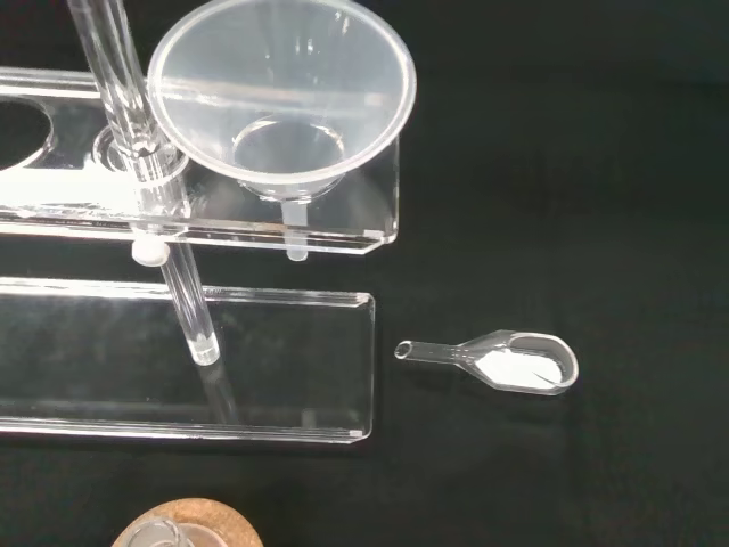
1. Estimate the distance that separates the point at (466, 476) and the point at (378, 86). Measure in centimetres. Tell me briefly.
I get 22.7 cm.
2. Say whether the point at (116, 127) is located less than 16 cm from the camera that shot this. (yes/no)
no
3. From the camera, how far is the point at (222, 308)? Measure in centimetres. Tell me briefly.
Roughly 43.4 cm from the viewpoint.
